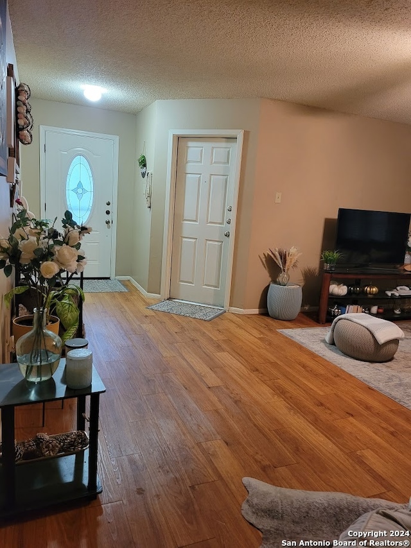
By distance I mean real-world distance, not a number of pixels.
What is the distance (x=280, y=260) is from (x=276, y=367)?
1.57 m

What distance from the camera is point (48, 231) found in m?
1.34

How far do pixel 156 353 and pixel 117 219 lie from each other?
9.65 ft

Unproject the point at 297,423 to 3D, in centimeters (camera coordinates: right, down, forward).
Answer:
(52, 85, 214)

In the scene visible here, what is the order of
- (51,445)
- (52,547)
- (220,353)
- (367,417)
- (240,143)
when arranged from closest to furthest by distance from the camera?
(52,547) → (51,445) → (367,417) → (220,353) → (240,143)

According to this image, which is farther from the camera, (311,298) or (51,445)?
(311,298)

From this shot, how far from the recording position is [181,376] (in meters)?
2.62

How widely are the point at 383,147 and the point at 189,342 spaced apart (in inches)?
134

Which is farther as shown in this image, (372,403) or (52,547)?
(372,403)

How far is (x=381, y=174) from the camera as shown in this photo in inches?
183

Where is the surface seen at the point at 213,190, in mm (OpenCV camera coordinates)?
(92, -951, 4285)

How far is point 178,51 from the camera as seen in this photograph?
9.42ft

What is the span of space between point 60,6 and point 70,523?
278 cm

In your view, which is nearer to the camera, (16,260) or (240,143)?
(16,260)

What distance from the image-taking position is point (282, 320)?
4.13m

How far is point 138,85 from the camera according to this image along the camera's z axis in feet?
12.6

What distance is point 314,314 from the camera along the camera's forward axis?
179 inches

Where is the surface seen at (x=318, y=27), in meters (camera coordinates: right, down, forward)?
(0.71, -1.53, 2.33)

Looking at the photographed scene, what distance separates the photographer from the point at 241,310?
427 cm

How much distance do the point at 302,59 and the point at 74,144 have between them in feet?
10.9

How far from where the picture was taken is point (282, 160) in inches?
163

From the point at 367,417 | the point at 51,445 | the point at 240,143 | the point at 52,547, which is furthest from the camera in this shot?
the point at 240,143

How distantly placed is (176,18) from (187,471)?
258 cm
